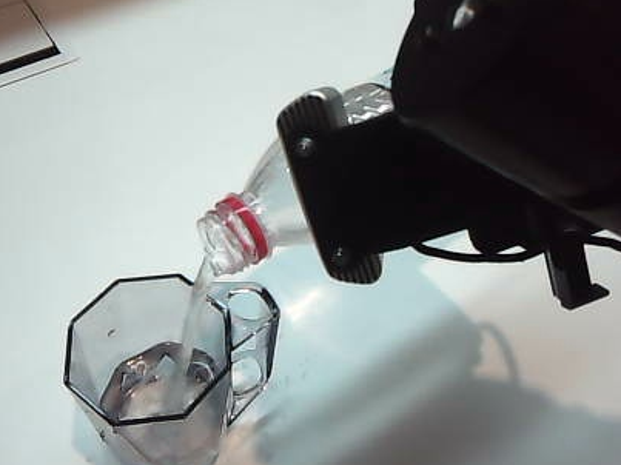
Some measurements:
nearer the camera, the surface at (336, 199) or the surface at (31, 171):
The surface at (336, 199).
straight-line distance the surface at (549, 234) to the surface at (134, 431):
194 mm.
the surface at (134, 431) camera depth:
308 mm.
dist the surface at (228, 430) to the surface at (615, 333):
251 mm.
